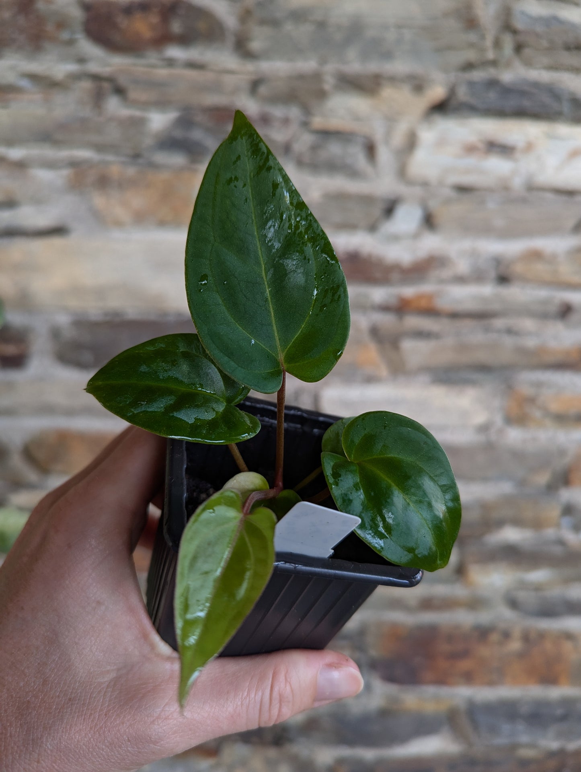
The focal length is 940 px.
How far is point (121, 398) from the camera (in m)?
0.26
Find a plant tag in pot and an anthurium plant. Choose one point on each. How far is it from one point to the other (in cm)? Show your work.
Plant tag in pot: at (313, 530), depth ≈ 25.9 cm
Anthurium plant: at (254, 348), depth ≈ 26.7 cm
Offset in the image plane ≈ 5.3 cm
Depth offset = 26.7 − 25.9 = 0.8 cm
Total distance = √(offset in the image plane² + depth offset²) = √(5.3² + 0.8²) = 5.4 cm
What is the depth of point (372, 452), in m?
0.28
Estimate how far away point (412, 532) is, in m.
0.27
